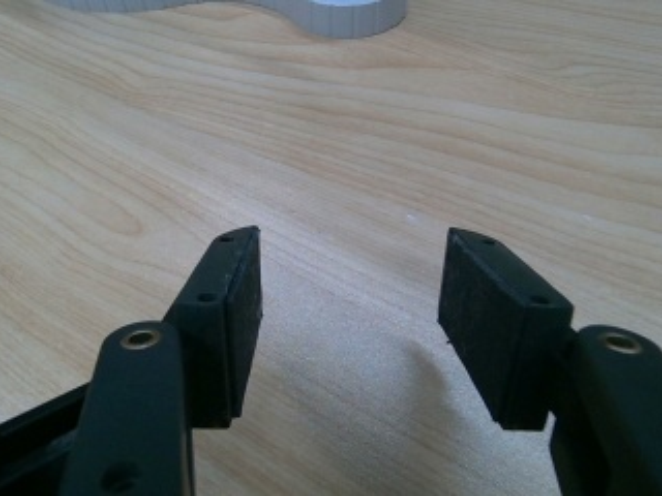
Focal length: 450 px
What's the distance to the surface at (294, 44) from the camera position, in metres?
Looks like 0.204 metres.

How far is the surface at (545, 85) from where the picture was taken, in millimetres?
The camera is 184 millimetres from the surface at (545, 85).

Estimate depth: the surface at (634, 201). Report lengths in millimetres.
Somewhere near 148 millimetres.

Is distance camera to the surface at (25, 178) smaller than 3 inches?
nope

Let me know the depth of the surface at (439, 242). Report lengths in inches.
Close to 5.5 inches.

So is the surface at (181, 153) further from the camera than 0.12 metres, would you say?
yep

